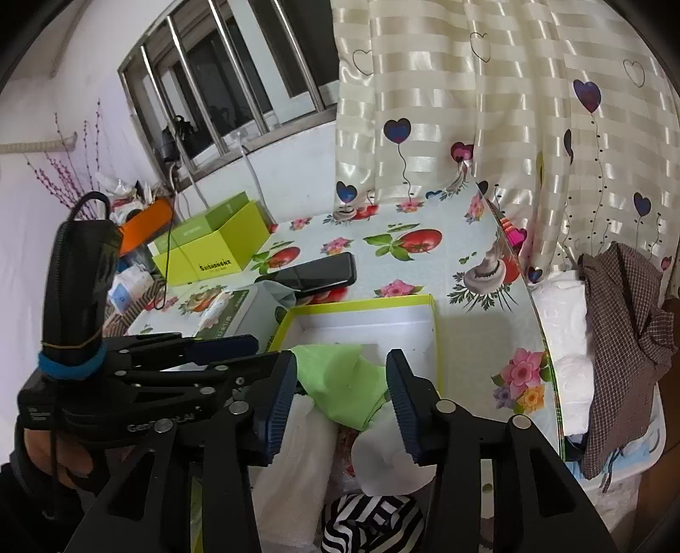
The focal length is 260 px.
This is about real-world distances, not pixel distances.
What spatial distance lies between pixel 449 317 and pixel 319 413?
6.40 inches

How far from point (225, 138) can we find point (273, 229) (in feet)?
0.90

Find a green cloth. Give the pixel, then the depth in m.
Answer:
[340,383], 0.165 m

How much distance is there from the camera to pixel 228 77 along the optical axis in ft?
1.57

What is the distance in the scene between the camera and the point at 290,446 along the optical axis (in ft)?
0.42

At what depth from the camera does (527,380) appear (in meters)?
0.15

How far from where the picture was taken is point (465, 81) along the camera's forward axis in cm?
26.2

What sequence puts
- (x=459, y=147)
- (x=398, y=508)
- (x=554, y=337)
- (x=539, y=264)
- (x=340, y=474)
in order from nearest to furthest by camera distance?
1. (x=398, y=508)
2. (x=340, y=474)
3. (x=554, y=337)
4. (x=459, y=147)
5. (x=539, y=264)

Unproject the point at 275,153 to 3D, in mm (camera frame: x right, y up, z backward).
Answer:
(-137, 291, -495)

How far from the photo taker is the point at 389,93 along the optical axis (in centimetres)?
30.2

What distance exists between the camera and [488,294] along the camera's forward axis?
0.23 m

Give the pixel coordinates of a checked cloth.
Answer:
[625, 340]

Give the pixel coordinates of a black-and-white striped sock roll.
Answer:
(370, 528)

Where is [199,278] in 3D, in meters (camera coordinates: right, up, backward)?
(-0.316, 0.025, -0.530)

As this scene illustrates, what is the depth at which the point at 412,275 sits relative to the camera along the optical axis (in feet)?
1.04

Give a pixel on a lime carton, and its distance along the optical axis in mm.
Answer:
(212, 247), 461 mm

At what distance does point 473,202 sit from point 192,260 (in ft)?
1.77

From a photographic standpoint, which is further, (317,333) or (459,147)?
(459,147)

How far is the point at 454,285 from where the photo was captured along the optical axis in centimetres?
27.3

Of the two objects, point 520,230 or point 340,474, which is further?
point 520,230

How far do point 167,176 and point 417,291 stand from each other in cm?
79.8
